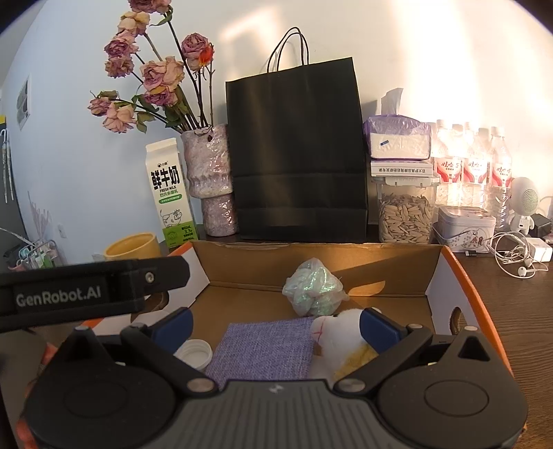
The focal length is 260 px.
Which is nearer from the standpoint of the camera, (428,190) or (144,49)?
(428,190)

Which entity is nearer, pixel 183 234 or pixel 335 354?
pixel 335 354

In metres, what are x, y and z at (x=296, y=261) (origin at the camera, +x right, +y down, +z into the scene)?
(0.024, 0.015, 0.309)

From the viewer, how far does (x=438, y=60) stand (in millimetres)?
333

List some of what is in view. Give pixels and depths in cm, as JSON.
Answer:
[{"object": "white cap", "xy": [194, 352], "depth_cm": 23.0}, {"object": "white plush toy", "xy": [340, 340], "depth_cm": 15.9}, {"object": "tin", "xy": [463, 229], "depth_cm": 34.7}, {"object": "tissue pack", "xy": [397, 137], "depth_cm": 33.3}, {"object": "purple cloth", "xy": [266, 347], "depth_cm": 22.3}]

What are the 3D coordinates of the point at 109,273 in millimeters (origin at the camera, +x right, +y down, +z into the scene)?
(-69, 10, 89)

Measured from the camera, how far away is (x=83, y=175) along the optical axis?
853mm

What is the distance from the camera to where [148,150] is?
471mm

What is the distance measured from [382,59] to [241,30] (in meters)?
0.33

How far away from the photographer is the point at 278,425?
0.04m

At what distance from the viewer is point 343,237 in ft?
1.49

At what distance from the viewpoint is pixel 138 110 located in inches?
18.13

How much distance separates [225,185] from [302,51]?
30.4cm

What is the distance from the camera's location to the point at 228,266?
0.34 metres

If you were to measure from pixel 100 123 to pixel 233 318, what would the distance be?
921 mm

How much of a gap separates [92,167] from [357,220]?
1.01m

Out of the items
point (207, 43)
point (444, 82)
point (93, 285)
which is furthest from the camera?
point (444, 82)

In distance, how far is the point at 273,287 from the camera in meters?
0.34
